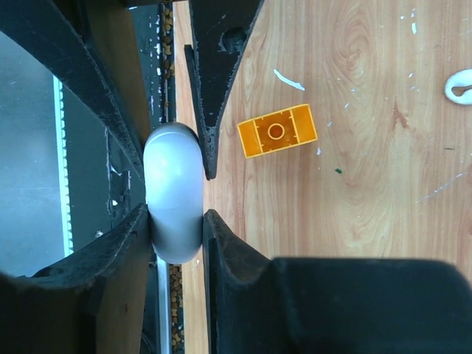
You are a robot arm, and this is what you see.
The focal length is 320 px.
Operator: Give the distance from the end effector fingertips to the orange block.
Robot: 148mm
Operator: Ignoring left-right and up-down, how far ahead of the fingers along the gripper's axis is the earbud @ [464, 77]?
Robot: 136mm
Operator: From fingertips to the smooth white oval charging case @ [172, 155], what's the distance?
Robot: 39mm
Operator: Please report the left/right offset of the earbud @ [464, 77] from the gripper.
Robot: right: 223mm
